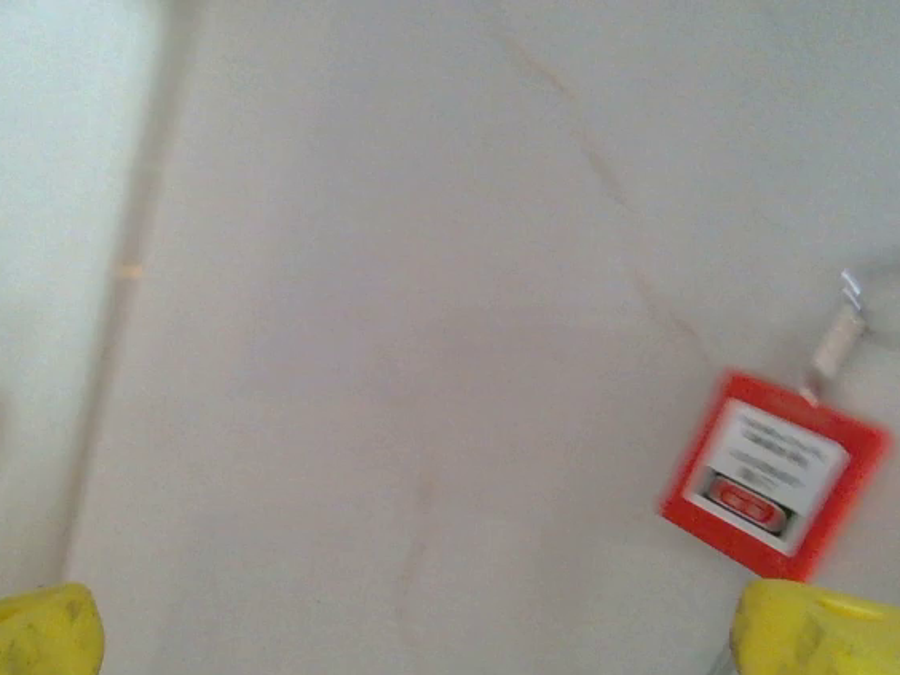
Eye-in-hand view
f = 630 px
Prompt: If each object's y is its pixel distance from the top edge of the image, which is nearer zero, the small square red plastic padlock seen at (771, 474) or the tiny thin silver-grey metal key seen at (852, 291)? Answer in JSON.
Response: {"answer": "the tiny thin silver-grey metal key"}

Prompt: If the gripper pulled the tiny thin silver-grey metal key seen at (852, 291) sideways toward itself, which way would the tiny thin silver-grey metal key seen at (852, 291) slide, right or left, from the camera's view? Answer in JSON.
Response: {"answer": "left"}

